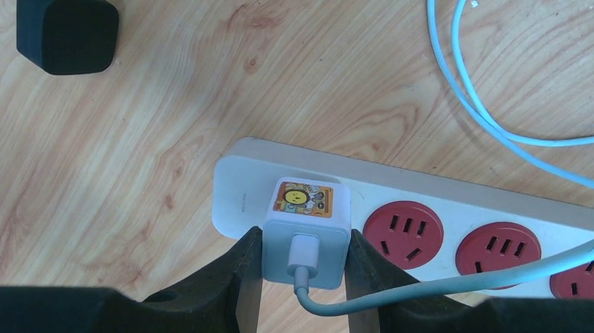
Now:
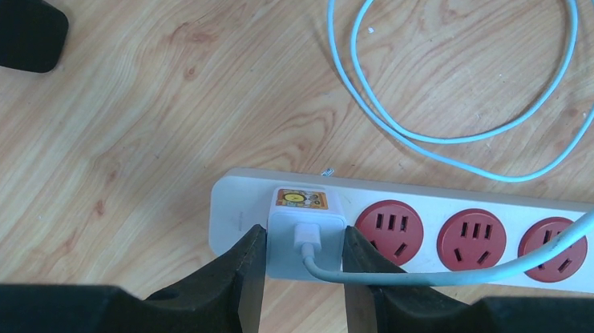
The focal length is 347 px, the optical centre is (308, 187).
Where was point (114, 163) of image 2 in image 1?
[178, 160]
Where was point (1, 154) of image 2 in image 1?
[75, 150]
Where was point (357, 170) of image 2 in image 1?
[439, 173]
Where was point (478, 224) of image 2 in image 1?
moved
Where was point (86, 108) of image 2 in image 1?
[146, 104]
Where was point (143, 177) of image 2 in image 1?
[208, 174]
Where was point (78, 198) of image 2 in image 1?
[149, 192]
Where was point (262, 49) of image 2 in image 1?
[334, 33]
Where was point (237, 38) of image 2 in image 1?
[304, 21]
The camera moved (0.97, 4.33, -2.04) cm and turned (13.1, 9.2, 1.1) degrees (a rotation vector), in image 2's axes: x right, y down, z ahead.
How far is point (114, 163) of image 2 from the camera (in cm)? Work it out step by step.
Match in image 1: (178, 160)
Lens distortion: small
With the camera's turn undone = (178, 160) rotated by (-13.1, -9.2, -1.1) degrees = (108, 244)
Disparity in y = 244 - 163 = 81 px
Pixels from centre = 244 - 187 = 57 px
Depth = (focal length * move down - pixels from centre * move ahead) / disparity = (347 * 4.33 - 57 * (-2.04)) / 81 = (1502.51 - (-116.28)) / 81 = 1618.79 / 81 = 20.0 cm
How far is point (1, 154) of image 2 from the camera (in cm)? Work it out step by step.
Match in image 1: (75, 150)
Lens distortion: small
With the camera's turn undone = (75, 150) rotated by (-13.1, -9.2, -1.1) degrees = (-18, 236)
Disparity in y = 236 - 154 = 82 px
Pixels from centre = 236 - 187 = 49 px
Depth = (focal length * move down - pixels from centre * move ahead) / disparity = (347 * 4.33 - 49 * (-2.04)) / 82 = (1502.51 - (-99.96)) / 82 = 1602.47 / 82 = 19.5 cm
